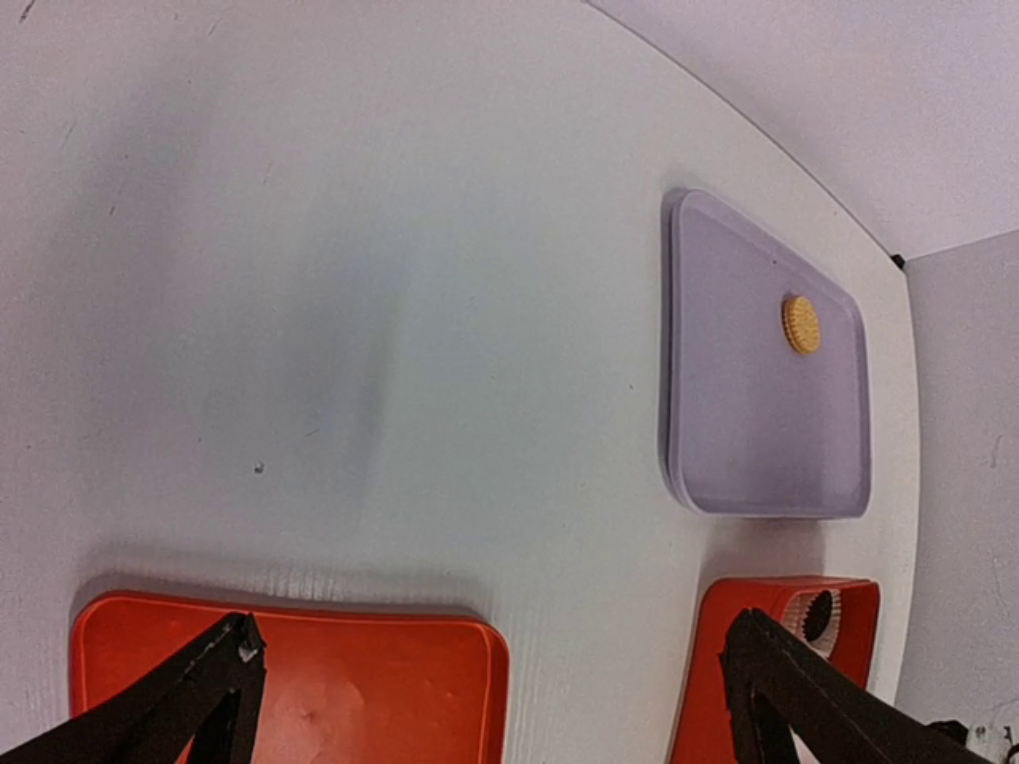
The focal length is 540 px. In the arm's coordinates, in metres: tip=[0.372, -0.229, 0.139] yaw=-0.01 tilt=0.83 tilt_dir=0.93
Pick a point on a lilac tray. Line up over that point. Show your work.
Lilac tray: at (769, 422)
Spot straight below the gripper: (314, 557)
Offset right in the image ≈ 0.315 m
Offset up in the image ≈ 0.069 m
Image right, in the arm's axes = (cos(yaw), sin(yaw)) = (cos(-0.01), sin(-0.01)) = (1.000, -0.010)
Image up, in the arm's axes = (-sin(yaw), cos(yaw)) = (0.010, 1.000)
Move = offset right * image right + offset up * image up = 0.315 * (1.000, -0.010) + 0.069 * (0.010, 1.000) = (0.316, 0.066) m
Target = tip + move = (0.372, -0.229) + (0.316, 0.066) = (0.688, -0.163) m
Length of the move = sqrt(0.316^2 + 0.066^2) = 0.323 m
Already lined up (within 0.02 m)? 0.323 >= 0.02, so no
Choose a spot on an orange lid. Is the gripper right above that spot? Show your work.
Orange lid: at (362, 688)
Spot straight below the gripper: (314, 557)
Offset right in the image ≈ 0.019 m
Offset up in the image ≈ -0.060 m
Image right, in the arm's axes = (cos(yaw), sin(yaw)) = (cos(-0.01), sin(-0.01)) = (1.000, -0.010)
Image up, in the arm's axes = (-sin(yaw), cos(yaw)) = (0.010, 1.000)
Move = offset right * image right + offset up * image up = 0.019 * (1.000, -0.010) + (-0.060) * (0.010, 1.000) = (0.018, -0.060) m
Target = tip + move = (0.372, -0.229) + (0.018, -0.060) = (0.390, -0.289) m
Length of the move = sqrt(0.018^2 + (-0.060)^2) = 0.063 m
Lined up (within 0.02 m)? 0.063 >= 0.02, so no
